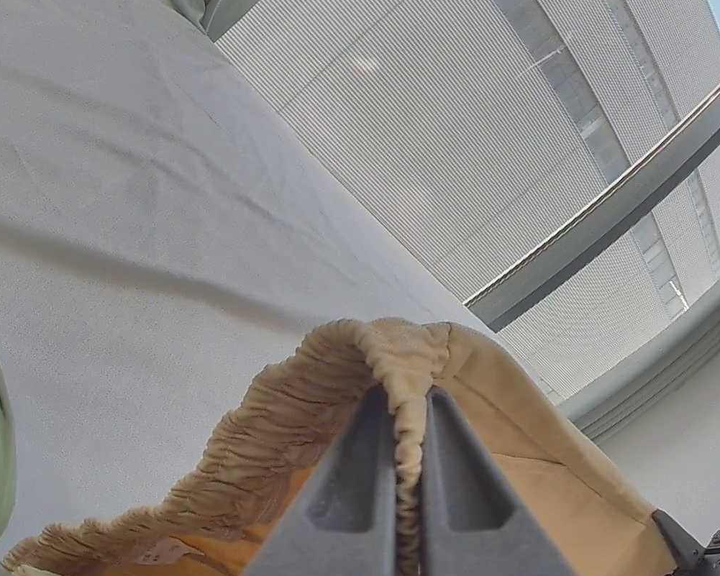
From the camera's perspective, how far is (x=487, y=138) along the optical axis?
1082 mm

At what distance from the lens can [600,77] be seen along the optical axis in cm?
95.6

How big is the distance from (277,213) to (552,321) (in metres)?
1.245

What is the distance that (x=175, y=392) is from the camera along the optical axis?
28.1 centimetres

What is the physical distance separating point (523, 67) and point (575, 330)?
3.553 feet

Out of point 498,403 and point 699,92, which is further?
point 699,92

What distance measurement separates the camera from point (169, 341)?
11.81 inches

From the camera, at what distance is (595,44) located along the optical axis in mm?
892

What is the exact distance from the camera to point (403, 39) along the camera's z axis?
2.958 feet

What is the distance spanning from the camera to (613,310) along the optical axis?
55.39 inches

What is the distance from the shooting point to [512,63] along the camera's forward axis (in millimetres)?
941

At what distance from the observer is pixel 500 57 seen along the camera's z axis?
3.047 ft

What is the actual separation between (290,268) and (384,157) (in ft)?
2.366

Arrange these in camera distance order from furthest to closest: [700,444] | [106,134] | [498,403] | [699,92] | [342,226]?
[700,444] > [699,92] > [342,226] > [106,134] > [498,403]

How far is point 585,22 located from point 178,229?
1.282 m

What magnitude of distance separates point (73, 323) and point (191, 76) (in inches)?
21.51

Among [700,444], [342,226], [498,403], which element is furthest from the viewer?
[700,444]

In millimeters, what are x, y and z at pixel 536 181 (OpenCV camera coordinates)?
(619, -353, 1174)

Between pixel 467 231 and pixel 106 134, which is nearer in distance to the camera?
pixel 106 134

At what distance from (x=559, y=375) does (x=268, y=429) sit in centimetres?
178.5

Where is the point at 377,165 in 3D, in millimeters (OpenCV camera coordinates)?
(51, -380, 1124)

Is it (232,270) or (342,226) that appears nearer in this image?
(232,270)

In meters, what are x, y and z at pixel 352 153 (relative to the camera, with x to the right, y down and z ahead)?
(-0.027, -0.411, 1.099)
